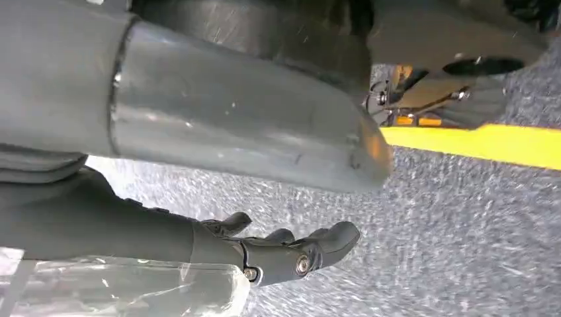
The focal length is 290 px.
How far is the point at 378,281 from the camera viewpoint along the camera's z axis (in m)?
0.357

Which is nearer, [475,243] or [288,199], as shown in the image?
[475,243]

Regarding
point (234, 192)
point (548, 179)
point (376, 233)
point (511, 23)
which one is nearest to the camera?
point (511, 23)

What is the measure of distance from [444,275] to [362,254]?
0.310ft

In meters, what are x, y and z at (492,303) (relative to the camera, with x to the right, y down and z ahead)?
(0.211, 0.143, 0.282)

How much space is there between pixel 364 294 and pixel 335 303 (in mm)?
49

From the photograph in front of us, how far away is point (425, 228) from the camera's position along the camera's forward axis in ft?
1.060

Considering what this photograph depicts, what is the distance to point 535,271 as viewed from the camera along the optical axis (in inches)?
10.36

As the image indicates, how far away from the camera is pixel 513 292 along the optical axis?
0.272 metres

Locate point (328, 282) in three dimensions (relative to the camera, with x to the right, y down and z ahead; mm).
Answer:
(67, 172, 401)

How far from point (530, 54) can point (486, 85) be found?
0.191m

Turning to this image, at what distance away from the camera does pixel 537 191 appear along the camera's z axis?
0.861 feet

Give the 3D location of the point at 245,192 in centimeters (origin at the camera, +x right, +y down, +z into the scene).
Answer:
(-6.2, 5.6, 50.6)

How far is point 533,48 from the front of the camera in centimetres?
11.2

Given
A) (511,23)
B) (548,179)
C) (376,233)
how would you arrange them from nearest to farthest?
(511,23)
(548,179)
(376,233)

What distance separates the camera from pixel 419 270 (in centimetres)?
32.6

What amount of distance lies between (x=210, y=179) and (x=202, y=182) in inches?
1.12

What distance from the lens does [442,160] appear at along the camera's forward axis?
0.314 meters

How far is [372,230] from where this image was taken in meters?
0.362

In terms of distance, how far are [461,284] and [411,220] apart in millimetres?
79

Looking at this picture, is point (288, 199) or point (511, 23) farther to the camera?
point (288, 199)

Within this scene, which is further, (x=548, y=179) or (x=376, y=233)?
(x=376, y=233)

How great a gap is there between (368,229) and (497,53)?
28.1cm
